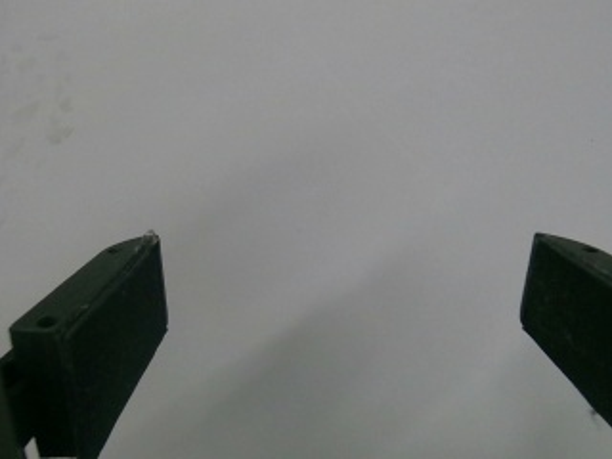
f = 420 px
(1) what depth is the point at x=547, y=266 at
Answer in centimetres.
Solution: 8.9 centimetres.
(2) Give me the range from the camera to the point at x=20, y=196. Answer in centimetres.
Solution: 18.7 centimetres.
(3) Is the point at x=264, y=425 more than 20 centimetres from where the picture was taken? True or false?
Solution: False.
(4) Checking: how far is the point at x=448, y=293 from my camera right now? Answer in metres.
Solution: 0.151 metres.
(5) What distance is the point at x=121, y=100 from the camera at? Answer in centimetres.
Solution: 21.8 centimetres.
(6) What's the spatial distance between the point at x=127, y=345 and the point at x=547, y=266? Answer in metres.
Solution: 0.088 metres.
